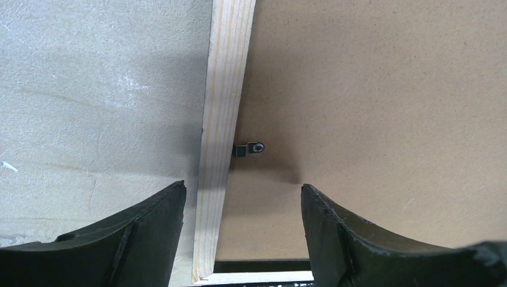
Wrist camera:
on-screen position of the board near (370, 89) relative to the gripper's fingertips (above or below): Above
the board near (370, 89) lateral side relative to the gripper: Right
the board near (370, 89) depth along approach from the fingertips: 3 cm
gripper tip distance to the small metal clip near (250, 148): 2 cm
